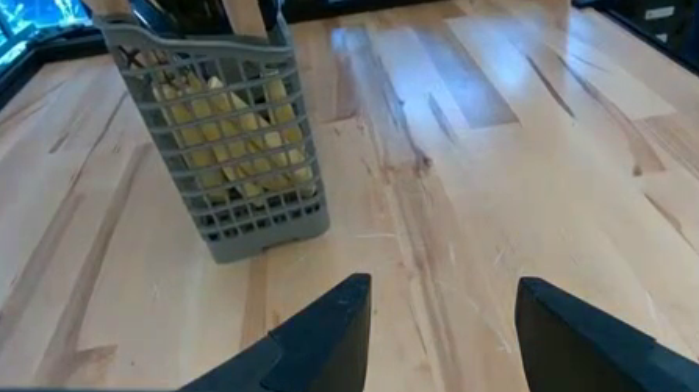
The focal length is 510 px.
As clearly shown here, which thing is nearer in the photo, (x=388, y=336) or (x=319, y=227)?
(x=388, y=336)

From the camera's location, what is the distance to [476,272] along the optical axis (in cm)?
30.5

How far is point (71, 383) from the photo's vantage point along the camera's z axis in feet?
0.96

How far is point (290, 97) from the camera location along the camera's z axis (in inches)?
11.68

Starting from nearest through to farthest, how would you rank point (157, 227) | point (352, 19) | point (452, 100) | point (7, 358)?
point (7, 358), point (157, 227), point (452, 100), point (352, 19)

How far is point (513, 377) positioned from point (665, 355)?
19.9 cm

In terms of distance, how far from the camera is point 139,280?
0.35m

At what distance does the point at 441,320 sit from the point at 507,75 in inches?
12.30

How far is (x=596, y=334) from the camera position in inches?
2.82

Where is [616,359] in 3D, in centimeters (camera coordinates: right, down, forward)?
(3.6, 2.2, 6.4)

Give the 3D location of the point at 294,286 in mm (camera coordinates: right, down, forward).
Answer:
(-34, 58, 324)

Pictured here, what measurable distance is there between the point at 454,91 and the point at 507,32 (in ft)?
0.52

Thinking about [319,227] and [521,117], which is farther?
[521,117]

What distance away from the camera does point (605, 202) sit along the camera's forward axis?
1.098ft

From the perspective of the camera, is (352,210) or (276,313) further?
(352,210)

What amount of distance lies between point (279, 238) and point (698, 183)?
0.30 meters

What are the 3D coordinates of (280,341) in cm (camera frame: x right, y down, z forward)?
(-1.0, 2.1, 7.4)

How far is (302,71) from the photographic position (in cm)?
58.5

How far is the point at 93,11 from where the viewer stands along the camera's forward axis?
24.8 cm

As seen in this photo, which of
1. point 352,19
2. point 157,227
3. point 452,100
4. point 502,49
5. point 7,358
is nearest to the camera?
point 7,358

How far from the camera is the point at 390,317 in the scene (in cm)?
29.0

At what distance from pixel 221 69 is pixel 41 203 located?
10.44 inches

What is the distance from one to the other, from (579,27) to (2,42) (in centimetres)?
349.4
